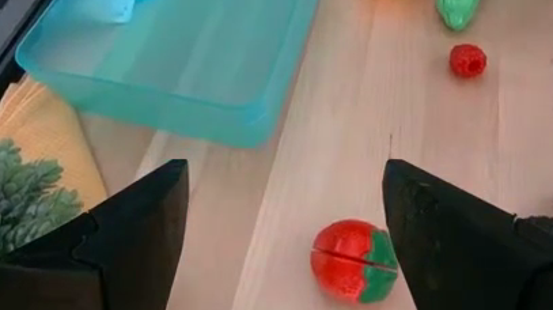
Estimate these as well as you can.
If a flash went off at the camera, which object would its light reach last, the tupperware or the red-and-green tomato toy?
The tupperware

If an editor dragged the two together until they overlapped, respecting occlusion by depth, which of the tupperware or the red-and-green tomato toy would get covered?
The tupperware

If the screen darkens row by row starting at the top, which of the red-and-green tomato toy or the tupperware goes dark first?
The tupperware

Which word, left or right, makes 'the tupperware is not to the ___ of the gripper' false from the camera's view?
Left

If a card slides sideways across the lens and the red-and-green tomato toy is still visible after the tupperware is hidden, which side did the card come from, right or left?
Left

